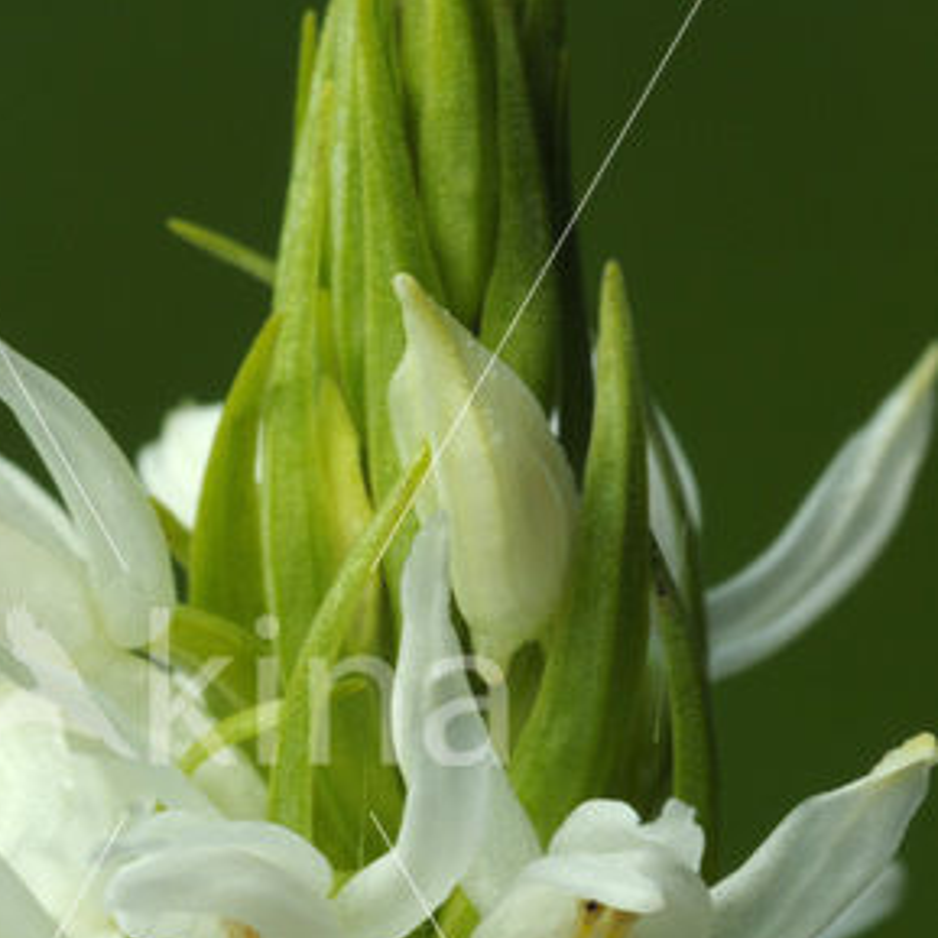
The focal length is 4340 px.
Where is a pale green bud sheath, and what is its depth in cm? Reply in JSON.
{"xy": [485, 475], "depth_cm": 10.4}
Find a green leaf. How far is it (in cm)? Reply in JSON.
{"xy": [598, 598], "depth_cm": 10.6}
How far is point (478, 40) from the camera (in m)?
0.110
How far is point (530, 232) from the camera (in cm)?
11.0
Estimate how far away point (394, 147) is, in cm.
10.9
